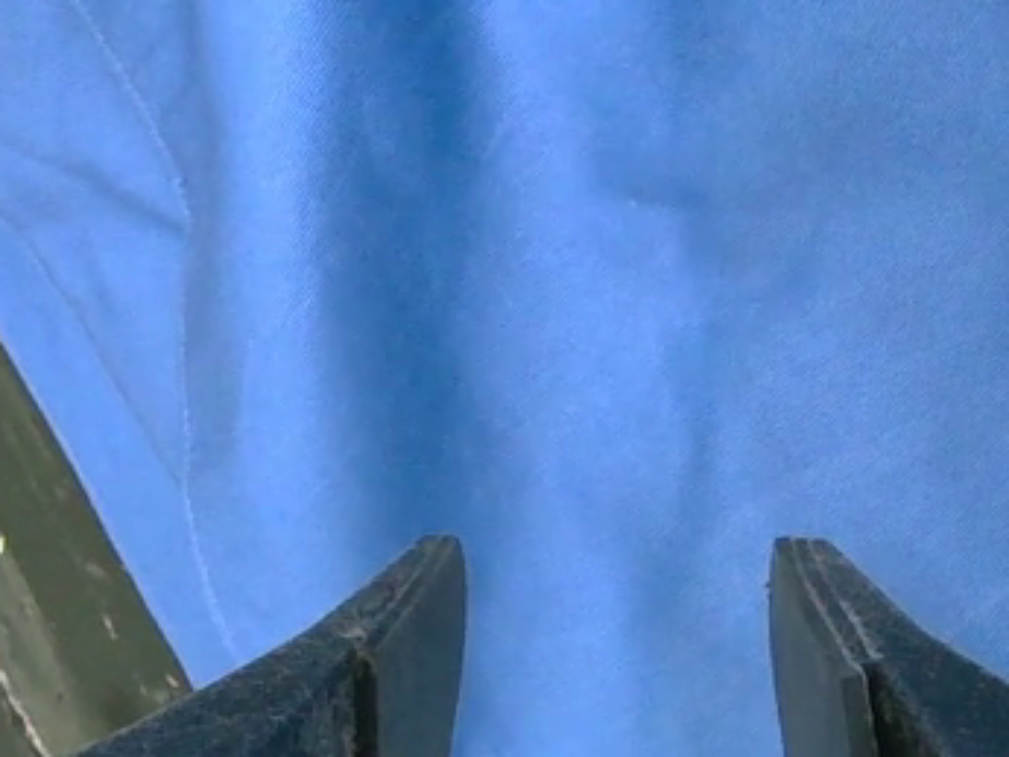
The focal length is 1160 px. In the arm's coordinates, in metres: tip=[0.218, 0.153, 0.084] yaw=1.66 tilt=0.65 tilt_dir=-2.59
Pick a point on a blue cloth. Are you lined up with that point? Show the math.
Blue cloth: at (998, 150)
Where the gripper would land if lowered vertically: (750, 404)
Error right in the image: about 0.041 m
Error up in the image: about 0.048 m
Image right, in the arm's axes = (cos(yaw), sin(yaw)) = (cos(1.66), sin(1.66)) = (-0.089, 0.996)
Image up, in the arm's axes = (-sin(yaw), cos(yaw)) = (-0.996, -0.089)
Move = error right * image right + error up * image up = 0.041 * (-0.089, 0.996) + 0.048 * (-0.996, -0.089) = (-0.051, 0.037) m
Target = tip + move = (0.218, 0.153) + (-0.051, 0.037) = (0.167, 0.190) m
Distance to move = sqrt((-0.051)^2 + 0.037^2) = 0.063 m
Lined up (within 0.02 m)? 0.063 >= 0.02, so no
